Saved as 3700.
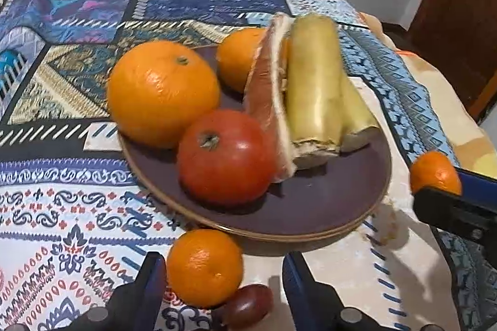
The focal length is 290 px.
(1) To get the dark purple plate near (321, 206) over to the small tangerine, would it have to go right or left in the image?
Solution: right
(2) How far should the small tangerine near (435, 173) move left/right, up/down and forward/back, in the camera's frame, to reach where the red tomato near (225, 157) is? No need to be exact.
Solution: left: 4 inches; up: 0 inches; forward: 0 inches
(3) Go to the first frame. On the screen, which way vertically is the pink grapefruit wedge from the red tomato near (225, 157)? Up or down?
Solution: up
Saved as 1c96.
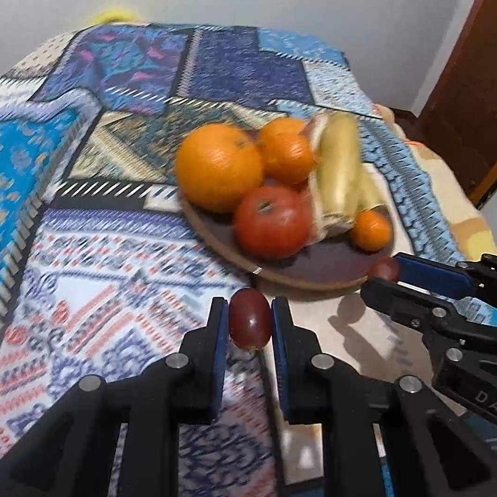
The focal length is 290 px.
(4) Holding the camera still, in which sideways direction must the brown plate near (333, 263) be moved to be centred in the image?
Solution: left
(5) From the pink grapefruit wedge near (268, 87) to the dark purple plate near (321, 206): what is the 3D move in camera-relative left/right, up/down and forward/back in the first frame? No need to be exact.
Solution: right: 1 inch; down: 3 inches; forward: 0 inches
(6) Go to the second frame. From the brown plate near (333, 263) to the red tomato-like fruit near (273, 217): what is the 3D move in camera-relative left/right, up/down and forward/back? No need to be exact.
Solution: left: 2 inches; up: 1 inch; back: 2 inches
